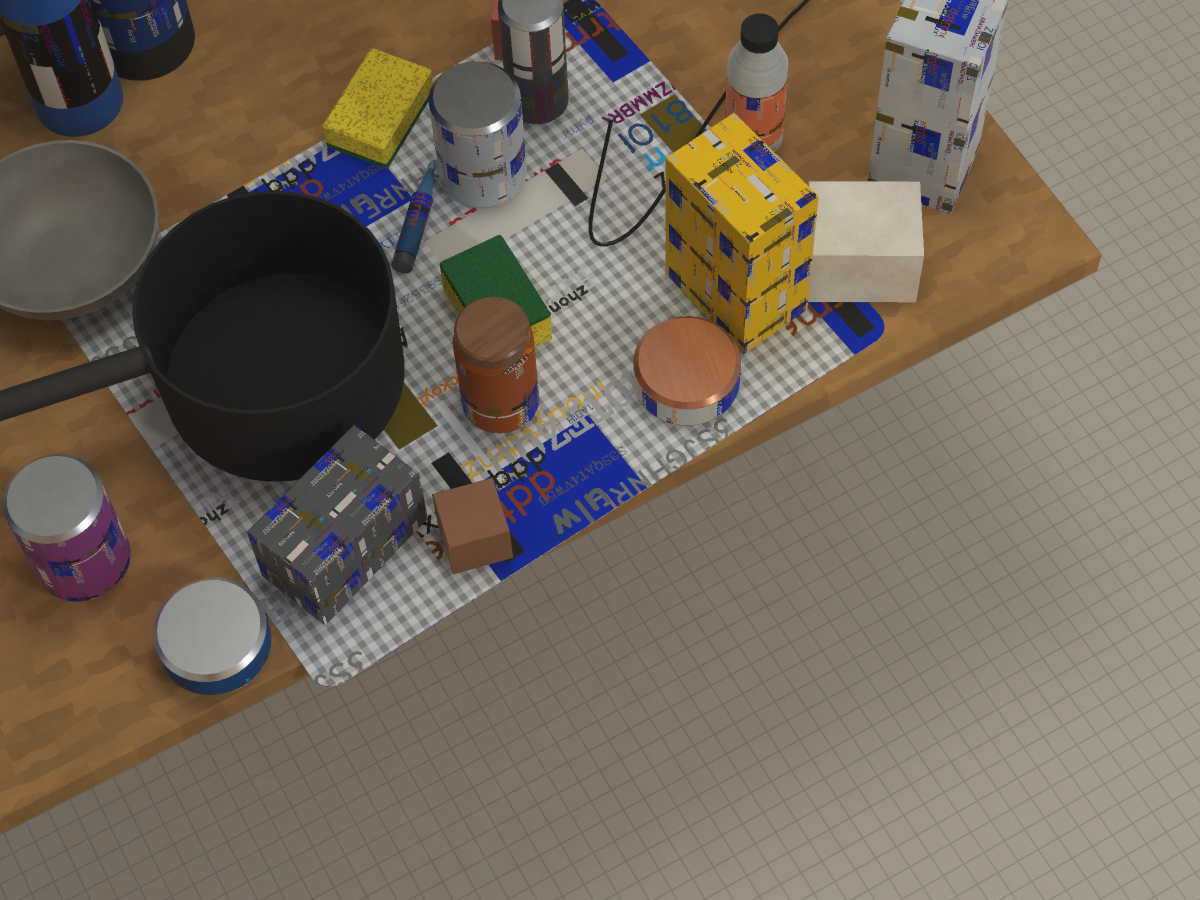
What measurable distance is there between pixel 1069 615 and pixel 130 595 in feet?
3.46

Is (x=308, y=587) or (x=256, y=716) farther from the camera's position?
(x=256, y=716)

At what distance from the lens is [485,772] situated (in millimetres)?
2376

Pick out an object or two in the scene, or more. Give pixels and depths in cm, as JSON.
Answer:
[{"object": "can", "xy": [67, 527], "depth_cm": 171.8}]

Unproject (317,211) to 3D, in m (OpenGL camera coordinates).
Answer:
(-0.222, 0.187, -1.855)

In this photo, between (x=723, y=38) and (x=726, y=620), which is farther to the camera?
(x=726, y=620)

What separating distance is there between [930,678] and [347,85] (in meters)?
0.88

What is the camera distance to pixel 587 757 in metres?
2.38

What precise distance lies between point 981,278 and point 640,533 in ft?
2.19

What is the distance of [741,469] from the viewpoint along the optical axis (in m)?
2.53

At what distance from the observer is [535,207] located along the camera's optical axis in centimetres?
197.2

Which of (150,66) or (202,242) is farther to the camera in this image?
(150,66)

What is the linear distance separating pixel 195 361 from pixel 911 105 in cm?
60.7

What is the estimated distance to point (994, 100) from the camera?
9.036 feet

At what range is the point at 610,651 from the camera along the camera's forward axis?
95.86 inches

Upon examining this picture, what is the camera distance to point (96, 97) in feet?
6.52

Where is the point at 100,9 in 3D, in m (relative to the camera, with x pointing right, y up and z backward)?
(-0.416, 0.367, -1.965)

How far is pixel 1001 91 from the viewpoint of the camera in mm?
2760
